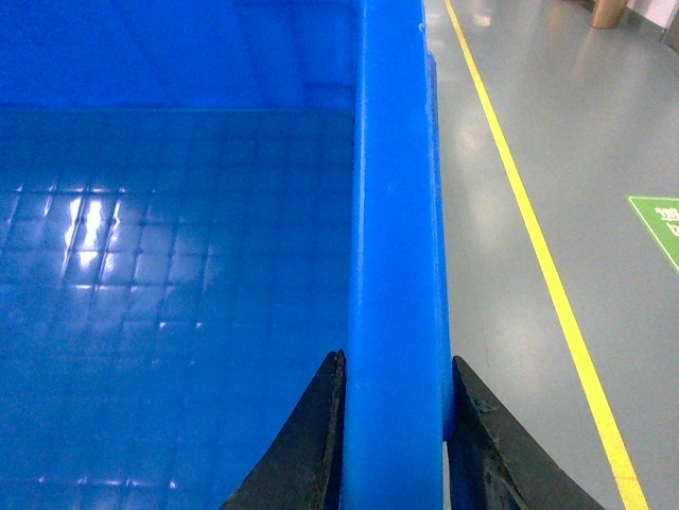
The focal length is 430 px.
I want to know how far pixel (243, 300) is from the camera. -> 237 millimeters
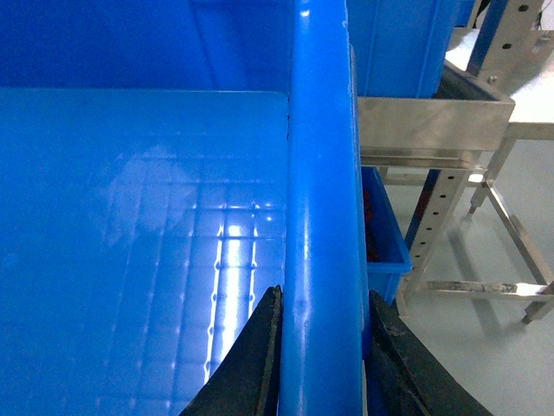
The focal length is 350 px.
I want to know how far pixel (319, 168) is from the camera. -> 87 millimeters
